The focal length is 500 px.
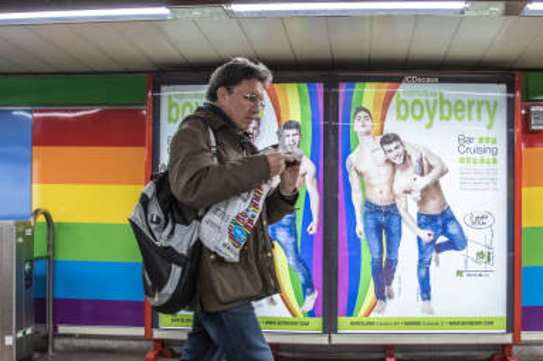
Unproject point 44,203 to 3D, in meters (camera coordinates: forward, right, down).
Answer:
(4.88, -2.07, 0.21)

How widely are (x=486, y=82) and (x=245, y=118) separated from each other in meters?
2.71

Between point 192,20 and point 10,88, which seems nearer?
point 192,20

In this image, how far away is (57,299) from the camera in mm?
4812

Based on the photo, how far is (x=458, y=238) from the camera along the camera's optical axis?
4018mm

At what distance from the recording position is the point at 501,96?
4.01 meters

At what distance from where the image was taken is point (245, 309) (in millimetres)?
2020

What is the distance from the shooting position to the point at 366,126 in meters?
4.13

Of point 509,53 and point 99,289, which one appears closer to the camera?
point 509,53

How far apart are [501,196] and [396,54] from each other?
4.82ft

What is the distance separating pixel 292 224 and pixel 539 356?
2.46m

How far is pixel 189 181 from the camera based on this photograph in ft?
6.18

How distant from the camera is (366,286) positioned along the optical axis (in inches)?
161

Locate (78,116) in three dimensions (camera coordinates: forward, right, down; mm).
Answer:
(4830, -1748, -584)

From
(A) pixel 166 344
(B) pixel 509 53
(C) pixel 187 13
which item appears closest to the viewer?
(C) pixel 187 13

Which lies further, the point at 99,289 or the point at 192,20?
the point at 99,289

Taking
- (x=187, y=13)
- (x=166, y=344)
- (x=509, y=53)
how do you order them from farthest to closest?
(x=166, y=344)
(x=509, y=53)
(x=187, y=13)

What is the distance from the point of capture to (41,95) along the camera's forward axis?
16.0 ft

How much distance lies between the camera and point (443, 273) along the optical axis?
4.02 meters

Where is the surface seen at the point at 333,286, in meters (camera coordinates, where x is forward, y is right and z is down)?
(4.12, 0.52, 0.88)

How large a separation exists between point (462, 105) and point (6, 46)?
3.66 metres

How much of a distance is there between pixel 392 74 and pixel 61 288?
353 cm

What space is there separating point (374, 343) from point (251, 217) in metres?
2.59
